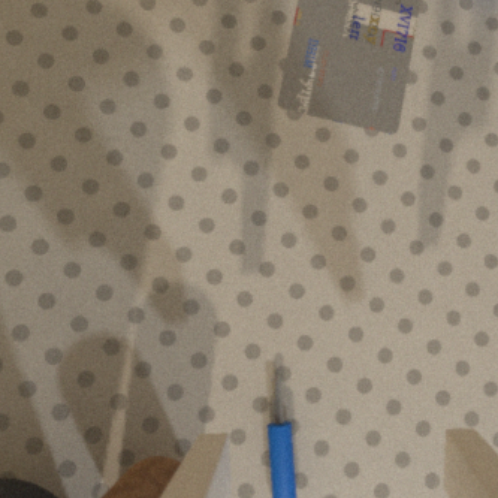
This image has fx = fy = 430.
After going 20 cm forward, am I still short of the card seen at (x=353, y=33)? No.
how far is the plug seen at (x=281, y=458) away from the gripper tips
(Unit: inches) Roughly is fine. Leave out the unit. 2
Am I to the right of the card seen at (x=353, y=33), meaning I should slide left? No.
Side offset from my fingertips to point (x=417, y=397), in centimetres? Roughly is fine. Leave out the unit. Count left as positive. -4
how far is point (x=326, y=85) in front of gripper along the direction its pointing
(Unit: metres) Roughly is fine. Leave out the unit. 0.08
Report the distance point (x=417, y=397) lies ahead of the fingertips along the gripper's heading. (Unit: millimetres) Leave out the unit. 55
